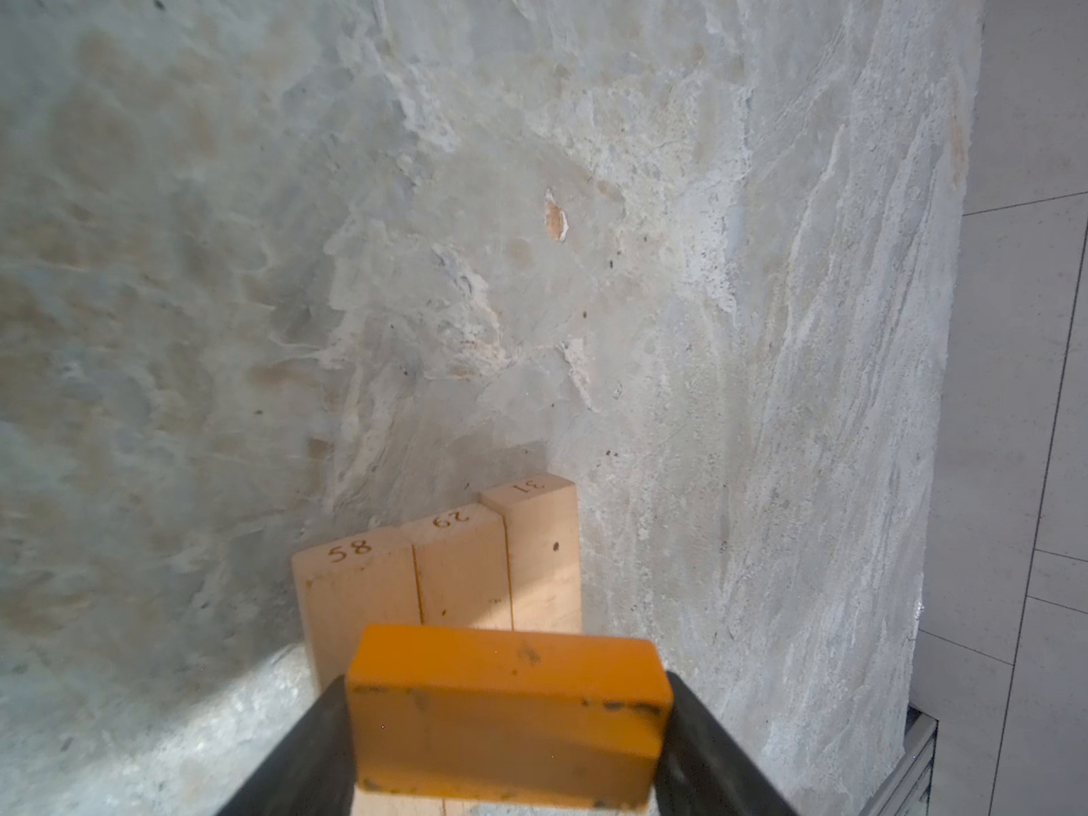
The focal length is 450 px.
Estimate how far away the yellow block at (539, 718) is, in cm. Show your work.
Physical size ≈ 5.6 cm
Edges: (348, 705), (664, 727)
Size in pixels = sqrt((664 - 348)^2 + (727 - 705)^2) = 317 px
Distance from the camera = focal length * physical size / size in pixels = 450 * 5.6 / 317 = 7.9 cm
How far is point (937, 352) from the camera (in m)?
0.309
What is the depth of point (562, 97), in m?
0.126
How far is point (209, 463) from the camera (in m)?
0.094
